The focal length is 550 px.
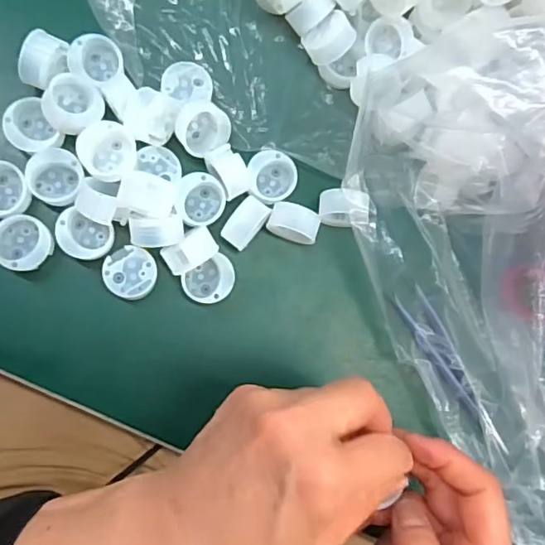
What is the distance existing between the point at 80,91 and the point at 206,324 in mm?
137

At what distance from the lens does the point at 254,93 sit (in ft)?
0.995

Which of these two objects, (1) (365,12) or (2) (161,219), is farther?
(1) (365,12)

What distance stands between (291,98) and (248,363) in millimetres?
148

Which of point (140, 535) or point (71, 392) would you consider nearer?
point (140, 535)

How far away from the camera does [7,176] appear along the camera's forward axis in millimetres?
282

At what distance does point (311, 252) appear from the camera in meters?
0.305

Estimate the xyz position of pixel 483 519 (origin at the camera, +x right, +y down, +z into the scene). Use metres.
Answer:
(0.093, 0.109, 0.242)

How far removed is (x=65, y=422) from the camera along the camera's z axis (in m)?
0.376

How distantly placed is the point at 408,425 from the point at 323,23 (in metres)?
0.225

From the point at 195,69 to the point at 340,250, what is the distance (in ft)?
0.408

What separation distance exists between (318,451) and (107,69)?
0.221 metres

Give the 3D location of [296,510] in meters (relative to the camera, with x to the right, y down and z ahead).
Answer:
(0.008, 0.084, 0.193)

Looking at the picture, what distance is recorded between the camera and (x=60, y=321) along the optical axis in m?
0.279

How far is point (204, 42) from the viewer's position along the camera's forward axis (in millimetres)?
303

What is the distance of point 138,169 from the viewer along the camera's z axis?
280 millimetres

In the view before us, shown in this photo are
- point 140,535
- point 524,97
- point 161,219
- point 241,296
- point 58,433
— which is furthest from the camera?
point 58,433

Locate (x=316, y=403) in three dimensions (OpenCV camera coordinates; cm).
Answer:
(1.7, 5.1, 21.5)

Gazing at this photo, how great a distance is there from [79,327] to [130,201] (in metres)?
0.071

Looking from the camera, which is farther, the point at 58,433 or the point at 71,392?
the point at 58,433

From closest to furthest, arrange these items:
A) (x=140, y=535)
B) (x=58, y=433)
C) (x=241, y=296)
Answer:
(x=140, y=535) → (x=241, y=296) → (x=58, y=433)

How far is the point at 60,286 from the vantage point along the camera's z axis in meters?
0.281

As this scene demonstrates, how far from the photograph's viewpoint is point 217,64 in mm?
301
